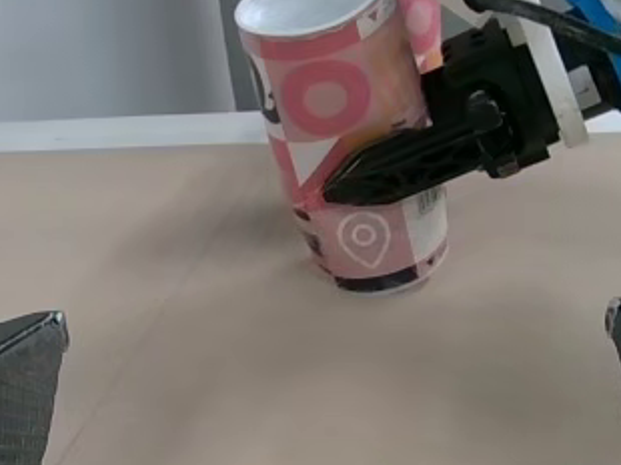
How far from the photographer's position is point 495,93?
0.329 metres

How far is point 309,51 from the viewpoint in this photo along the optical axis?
0.320 meters

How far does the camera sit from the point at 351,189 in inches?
13.67

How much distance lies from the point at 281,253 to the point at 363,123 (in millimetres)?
112

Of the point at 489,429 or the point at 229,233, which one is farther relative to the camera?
the point at 229,233

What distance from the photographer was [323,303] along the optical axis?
37.7 centimetres

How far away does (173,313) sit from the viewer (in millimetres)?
382

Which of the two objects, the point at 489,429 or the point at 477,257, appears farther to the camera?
the point at 477,257

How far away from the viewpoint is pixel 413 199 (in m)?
0.357

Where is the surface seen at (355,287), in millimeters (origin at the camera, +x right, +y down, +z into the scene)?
(21, 26, 379)

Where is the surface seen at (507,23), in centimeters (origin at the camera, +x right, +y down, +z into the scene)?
(7.8, -8.3, 31.9)

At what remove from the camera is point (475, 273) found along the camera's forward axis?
0.386 metres

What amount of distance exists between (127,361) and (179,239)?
4.69 inches

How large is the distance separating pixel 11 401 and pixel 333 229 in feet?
0.940

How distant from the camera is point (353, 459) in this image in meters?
0.282

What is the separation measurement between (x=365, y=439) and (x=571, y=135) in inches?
5.80
